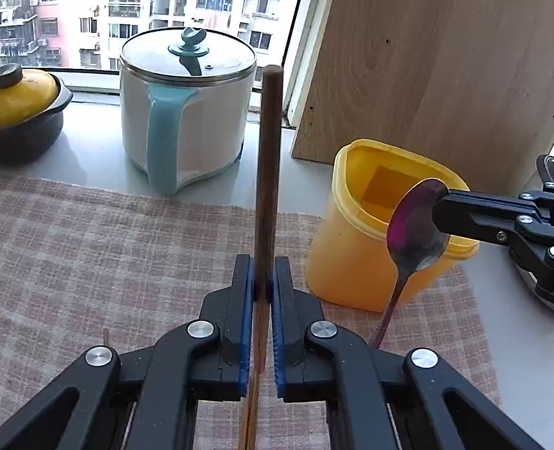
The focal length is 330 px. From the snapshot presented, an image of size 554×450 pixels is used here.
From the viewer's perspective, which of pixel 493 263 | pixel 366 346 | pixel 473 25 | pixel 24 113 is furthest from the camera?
pixel 493 263

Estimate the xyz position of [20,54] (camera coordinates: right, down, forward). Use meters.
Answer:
(-0.502, -0.315, 0.423)

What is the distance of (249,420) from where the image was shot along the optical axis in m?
0.24

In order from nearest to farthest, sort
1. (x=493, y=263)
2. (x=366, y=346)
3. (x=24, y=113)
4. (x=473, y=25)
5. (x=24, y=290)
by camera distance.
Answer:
(x=366, y=346) < (x=24, y=290) < (x=24, y=113) < (x=473, y=25) < (x=493, y=263)

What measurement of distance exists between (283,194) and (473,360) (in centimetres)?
33.1

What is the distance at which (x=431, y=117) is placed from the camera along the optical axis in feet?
1.47

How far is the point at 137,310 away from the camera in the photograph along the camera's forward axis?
0.28 m

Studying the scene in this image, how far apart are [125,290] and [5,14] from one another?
0.58 metres

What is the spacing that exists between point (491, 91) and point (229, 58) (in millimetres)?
418

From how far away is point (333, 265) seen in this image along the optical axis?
293 mm

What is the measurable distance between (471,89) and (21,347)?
0.67 meters

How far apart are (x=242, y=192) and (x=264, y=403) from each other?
25.9 centimetres

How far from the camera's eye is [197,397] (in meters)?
0.07

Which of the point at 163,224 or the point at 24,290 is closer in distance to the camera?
the point at 24,290

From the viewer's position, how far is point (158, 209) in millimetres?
364

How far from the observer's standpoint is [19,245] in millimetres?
280

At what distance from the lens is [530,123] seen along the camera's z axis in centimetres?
45.7

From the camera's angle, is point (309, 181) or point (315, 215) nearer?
point (315, 215)

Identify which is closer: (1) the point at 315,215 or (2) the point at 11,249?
(2) the point at 11,249

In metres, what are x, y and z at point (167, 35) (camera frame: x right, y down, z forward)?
(-0.142, -0.244, 0.355)

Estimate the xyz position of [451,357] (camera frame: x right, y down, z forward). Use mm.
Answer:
(203, 161, 322)

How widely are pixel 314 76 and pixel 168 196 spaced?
246 millimetres

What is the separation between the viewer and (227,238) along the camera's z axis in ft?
1.19
